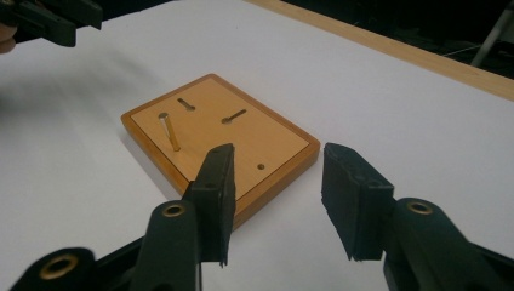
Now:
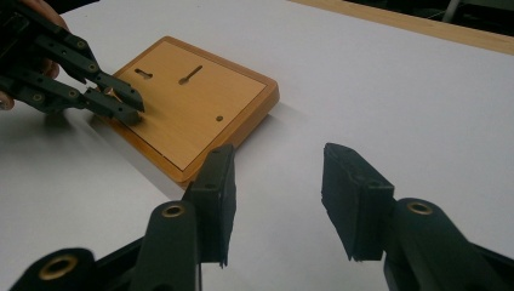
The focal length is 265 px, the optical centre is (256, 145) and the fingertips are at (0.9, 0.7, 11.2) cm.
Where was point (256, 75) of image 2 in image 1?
[300, 131]
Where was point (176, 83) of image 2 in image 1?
[218, 121]
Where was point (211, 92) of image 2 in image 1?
[254, 136]
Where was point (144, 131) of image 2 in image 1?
[179, 160]
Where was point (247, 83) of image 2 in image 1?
[291, 137]
